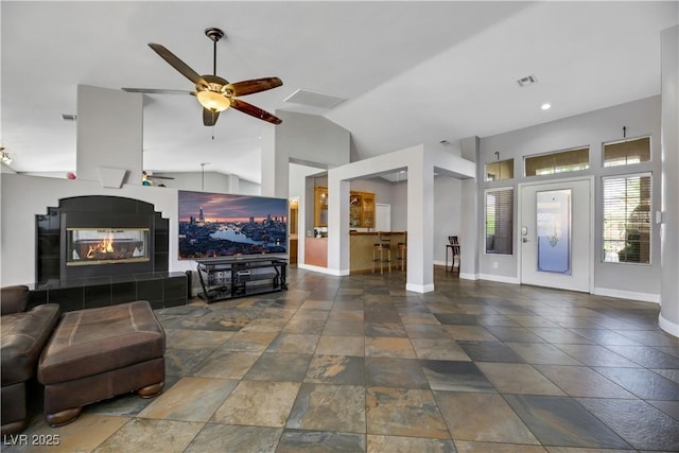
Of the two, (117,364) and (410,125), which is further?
(410,125)

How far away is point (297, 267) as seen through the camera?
7.87 m

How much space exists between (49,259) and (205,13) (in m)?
3.76

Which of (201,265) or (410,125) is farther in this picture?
(410,125)

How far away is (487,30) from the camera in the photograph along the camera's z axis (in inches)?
146

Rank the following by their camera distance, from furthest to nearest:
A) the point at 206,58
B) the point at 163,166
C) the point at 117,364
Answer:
the point at 163,166 → the point at 206,58 → the point at 117,364

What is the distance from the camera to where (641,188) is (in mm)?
4430

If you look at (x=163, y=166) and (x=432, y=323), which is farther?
(x=163, y=166)

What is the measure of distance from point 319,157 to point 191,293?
3.89 meters

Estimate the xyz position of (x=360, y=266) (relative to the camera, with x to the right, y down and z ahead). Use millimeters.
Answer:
(522, 1018, 7129)

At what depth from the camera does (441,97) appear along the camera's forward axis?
5.28 meters

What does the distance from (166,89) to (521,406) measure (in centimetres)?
571

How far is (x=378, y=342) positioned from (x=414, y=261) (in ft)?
8.42

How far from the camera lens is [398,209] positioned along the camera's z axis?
10.2 metres

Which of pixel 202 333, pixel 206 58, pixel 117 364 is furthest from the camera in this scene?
pixel 206 58

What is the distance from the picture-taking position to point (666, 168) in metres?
3.18

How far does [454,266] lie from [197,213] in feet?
22.3

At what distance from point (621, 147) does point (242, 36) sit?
6050mm

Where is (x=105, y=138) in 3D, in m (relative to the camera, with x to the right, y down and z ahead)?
(-3.53, -1.33, 4.26)

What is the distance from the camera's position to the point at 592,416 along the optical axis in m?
1.69

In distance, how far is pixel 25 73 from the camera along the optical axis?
375cm

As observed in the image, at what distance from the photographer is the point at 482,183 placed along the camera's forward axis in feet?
20.9

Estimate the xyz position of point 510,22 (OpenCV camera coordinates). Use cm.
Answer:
(215, -256, 355)
